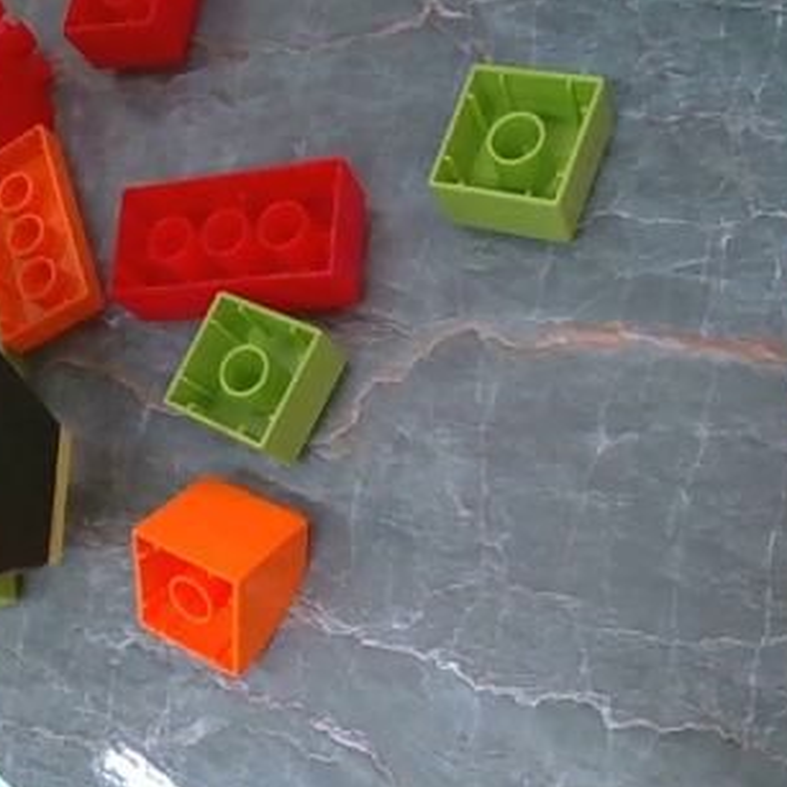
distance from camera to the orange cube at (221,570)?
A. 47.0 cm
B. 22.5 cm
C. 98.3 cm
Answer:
B
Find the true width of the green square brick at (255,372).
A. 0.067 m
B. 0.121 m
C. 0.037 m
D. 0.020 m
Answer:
C
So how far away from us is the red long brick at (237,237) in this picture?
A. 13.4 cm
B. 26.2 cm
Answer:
B
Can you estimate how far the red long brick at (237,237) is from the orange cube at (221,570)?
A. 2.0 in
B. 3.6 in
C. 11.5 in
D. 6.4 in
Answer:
B
